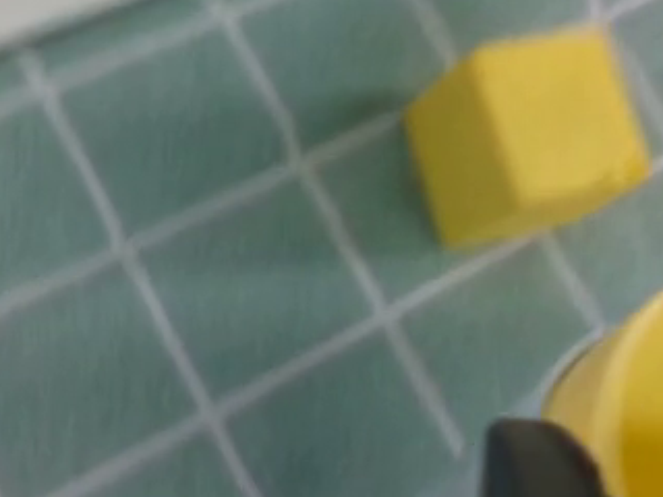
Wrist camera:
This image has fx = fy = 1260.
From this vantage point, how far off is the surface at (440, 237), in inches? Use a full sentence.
Along the camera's viewing axis, the surface at (440, 237) is 13 inches out.
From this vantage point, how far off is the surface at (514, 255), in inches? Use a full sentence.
Along the camera's viewing axis, the surface at (514, 255) is 14 inches out.
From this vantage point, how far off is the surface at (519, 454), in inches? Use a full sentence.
Along the camera's viewing axis, the surface at (519, 454) is 4 inches out.
